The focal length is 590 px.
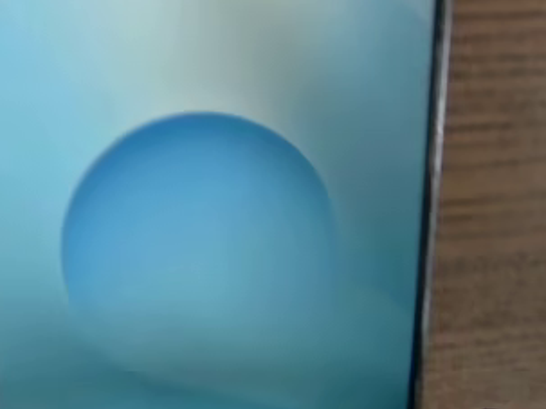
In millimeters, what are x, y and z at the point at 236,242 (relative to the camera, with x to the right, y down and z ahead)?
(-6, 6, 88)

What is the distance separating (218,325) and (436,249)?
0.133ft

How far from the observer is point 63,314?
0.084m

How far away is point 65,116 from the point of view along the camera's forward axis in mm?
78

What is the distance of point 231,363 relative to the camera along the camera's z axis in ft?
0.301

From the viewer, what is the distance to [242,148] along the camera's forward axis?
85 mm

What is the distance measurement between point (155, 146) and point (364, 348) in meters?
0.047

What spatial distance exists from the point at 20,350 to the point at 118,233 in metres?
0.024

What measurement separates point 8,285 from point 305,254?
45 mm

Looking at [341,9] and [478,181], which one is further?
[478,181]

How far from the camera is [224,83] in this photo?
82 millimetres

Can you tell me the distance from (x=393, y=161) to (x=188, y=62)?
1.34 inches

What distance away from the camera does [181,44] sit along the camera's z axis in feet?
0.262

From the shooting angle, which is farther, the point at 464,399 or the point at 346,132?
the point at 464,399

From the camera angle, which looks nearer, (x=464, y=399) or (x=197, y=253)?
(x=197, y=253)

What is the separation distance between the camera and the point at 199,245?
0.284 ft

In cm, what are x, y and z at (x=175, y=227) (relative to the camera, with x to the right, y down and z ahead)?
(-1.5, 0.3, 8.5)

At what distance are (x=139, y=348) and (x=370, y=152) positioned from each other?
0.046m

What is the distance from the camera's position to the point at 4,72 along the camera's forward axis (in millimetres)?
75

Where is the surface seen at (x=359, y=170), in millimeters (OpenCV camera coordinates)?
(12, -5, 90)

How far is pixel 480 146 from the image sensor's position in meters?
0.103
